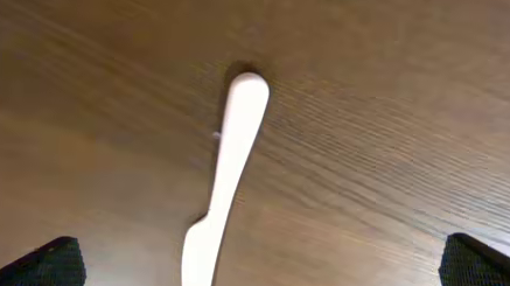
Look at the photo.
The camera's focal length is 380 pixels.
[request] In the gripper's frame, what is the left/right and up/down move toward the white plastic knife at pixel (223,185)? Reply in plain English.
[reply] To line the gripper up with the white plastic knife at pixel (223,185) in its own frame, it should move 2.6 cm to the left and 7.0 cm down.
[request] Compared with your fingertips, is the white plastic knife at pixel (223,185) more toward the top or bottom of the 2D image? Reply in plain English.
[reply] The white plastic knife at pixel (223,185) is nearer the top of the 2D image than the fingertips.
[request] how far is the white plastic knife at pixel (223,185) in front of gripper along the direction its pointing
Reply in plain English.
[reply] The white plastic knife at pixel (223,185) is 12.7 cm ahead.
